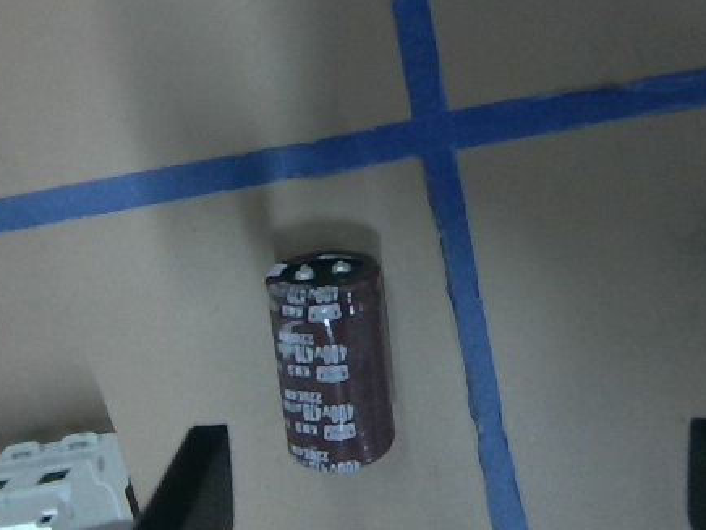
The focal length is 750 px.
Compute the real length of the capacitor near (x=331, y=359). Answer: 5.8 centimeters
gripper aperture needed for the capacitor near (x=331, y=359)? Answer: 3.0 centimeters
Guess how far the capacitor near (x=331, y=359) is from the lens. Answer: 18.8 centimeters
